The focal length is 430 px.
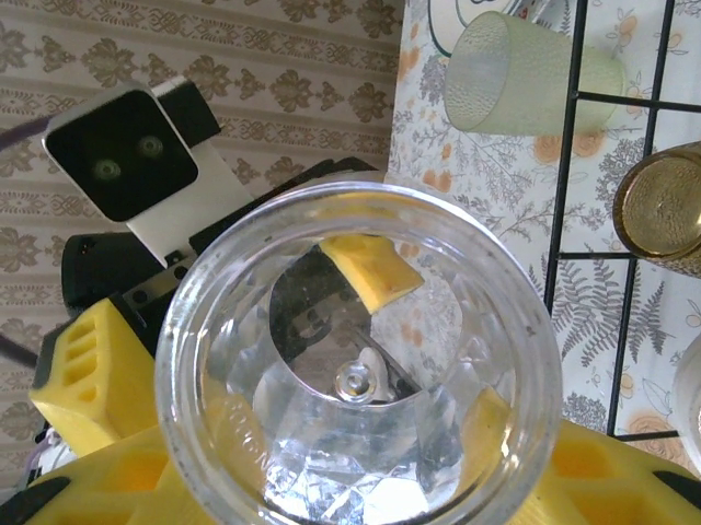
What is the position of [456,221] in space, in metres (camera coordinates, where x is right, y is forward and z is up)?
(0.017, 0.072, 0.007)

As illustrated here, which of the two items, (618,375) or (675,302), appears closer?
(618,375)

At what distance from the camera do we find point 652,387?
0.29m

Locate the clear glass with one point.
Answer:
(362, 361)

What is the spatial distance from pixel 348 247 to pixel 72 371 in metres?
0.10

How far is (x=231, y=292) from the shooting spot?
0.07m

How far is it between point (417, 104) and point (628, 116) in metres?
0.35

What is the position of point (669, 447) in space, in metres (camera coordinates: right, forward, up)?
(0.209, 0.280, -0.123)

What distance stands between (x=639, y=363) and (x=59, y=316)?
76.7cm

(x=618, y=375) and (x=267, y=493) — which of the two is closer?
(x=267, y=493)

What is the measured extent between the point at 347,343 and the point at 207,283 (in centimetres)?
2.8

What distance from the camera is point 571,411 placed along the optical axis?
355 millimetres

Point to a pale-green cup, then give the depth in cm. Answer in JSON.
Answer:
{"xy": [531, 71], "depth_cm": 26.8}

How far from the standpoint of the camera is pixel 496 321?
7.3 cm

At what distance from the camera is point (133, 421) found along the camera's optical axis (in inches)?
4.65

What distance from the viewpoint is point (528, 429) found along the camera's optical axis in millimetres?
66

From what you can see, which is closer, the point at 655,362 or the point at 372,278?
the point at 372,278

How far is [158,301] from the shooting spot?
18.1cm

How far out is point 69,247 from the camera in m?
0.24
